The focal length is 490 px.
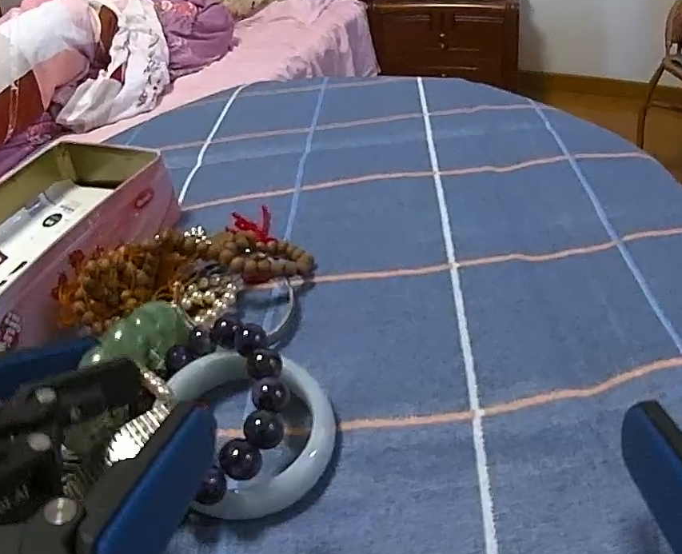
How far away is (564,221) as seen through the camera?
24.9cm

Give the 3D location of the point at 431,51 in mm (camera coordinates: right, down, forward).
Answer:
(296, -786, 1562)

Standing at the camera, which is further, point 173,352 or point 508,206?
point 508,206

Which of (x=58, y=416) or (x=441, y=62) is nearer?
(x=58, y=416)

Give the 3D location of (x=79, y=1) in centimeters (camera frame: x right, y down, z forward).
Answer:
(-67.4, -66.0, 94.6)

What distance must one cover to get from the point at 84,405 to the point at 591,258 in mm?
232

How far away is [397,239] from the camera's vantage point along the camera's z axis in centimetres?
26.5

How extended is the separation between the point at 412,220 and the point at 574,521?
0.18m

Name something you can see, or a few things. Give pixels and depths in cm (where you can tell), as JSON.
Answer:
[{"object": "bangle", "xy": [300, 454]}, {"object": "bed", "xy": [285, 47], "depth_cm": 122.0}]

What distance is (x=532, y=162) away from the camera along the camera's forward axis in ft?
0.98

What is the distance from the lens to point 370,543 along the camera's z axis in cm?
14.4

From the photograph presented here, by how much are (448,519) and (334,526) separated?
38 mm

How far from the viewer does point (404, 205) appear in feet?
0.94

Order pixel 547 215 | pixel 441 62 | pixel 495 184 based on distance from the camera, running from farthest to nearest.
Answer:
pixel 441 62 → pixel 495 184 → pixel 547 215

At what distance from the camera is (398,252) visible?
0.26 meters

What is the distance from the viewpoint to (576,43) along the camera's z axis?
1.70 meters

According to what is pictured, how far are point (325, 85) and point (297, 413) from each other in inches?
13.82

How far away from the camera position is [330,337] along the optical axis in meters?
0.22
